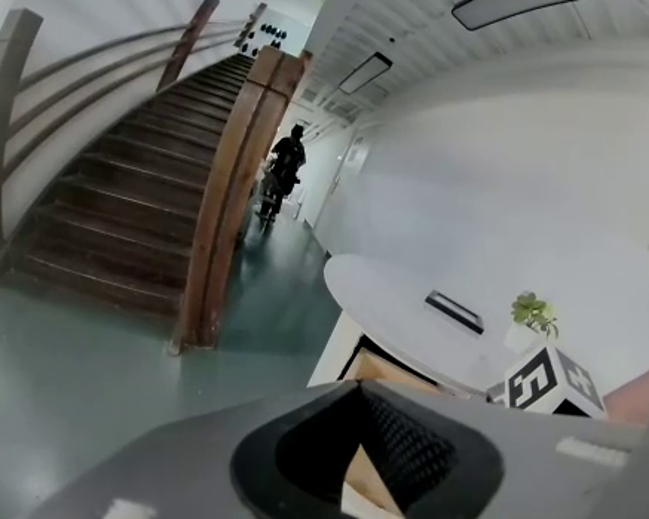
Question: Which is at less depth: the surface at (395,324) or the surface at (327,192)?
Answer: I'd say the surface at (395,324).

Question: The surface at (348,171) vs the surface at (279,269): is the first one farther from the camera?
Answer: yes

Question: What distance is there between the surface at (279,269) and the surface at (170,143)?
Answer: They're about 1.54 m apart.

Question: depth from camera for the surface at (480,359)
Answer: That's 0.31 m.

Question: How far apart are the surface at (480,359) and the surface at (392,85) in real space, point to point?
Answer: About 3.51 m apart.

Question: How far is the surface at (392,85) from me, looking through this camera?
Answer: 2.58 m from the camera.

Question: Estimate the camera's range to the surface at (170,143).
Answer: The camera is 1.64 m from the surface at (170,143).

